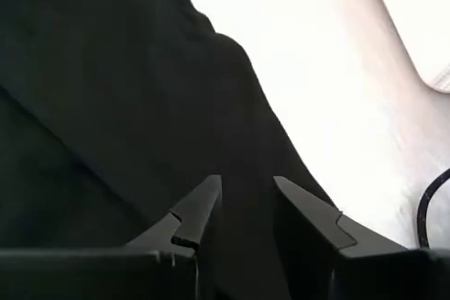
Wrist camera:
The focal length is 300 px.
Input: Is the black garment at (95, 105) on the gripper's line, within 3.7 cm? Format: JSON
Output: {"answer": false}
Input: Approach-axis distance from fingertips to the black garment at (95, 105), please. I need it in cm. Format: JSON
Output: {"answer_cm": 9.9}
